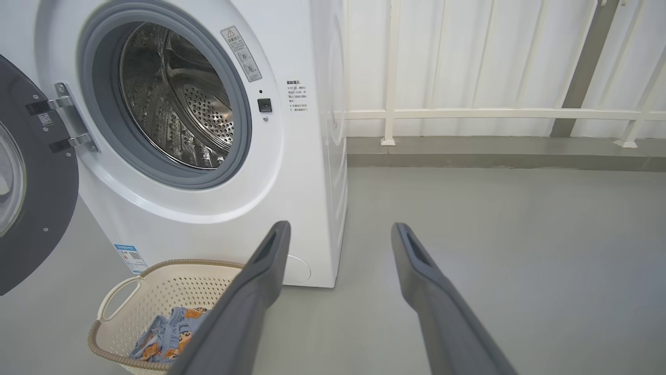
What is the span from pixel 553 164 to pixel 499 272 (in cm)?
68.1

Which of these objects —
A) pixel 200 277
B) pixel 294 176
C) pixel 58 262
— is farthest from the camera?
pixel 58 262

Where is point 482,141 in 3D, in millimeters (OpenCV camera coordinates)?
(677, -197, 1147)

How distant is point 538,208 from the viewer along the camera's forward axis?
0.81 meters

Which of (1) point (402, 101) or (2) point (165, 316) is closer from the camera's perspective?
(2) point (165, 316)

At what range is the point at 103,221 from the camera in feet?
1.97

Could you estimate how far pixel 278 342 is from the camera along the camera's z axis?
521 millimetres

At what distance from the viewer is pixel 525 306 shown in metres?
0.54

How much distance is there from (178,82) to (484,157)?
1100mm

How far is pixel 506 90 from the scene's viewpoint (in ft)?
3.41

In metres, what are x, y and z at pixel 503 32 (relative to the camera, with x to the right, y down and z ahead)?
(0.642, -0.569, 0.932)

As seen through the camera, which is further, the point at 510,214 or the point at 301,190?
the point at 510,214

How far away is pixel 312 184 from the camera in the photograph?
17.75 inches

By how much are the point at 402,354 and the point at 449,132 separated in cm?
100.9

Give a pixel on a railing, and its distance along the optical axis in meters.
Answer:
[494,113], 1.067 meters

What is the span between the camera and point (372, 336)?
517 mm

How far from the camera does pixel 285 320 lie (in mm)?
561

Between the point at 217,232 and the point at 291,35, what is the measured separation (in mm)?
417
